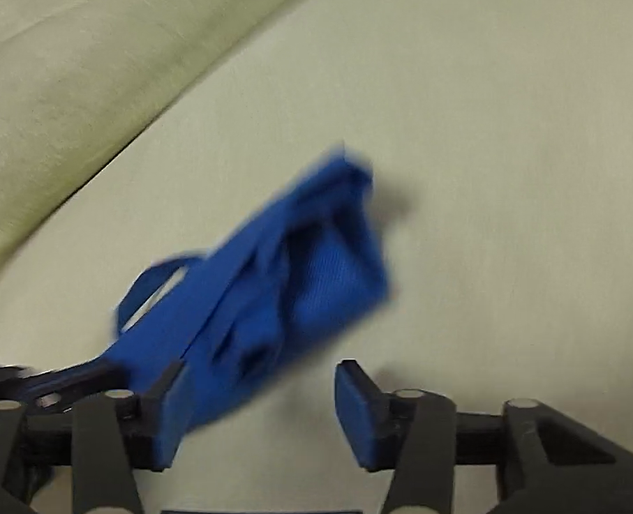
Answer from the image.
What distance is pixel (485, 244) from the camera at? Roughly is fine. 25 centimeters.
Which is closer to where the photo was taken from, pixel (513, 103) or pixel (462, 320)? Pixel (462, 320).
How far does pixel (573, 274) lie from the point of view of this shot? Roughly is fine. 21 centimeters.
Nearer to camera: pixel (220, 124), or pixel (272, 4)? Pixel (220, 124).
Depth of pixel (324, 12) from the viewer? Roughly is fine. 50 centimeters.
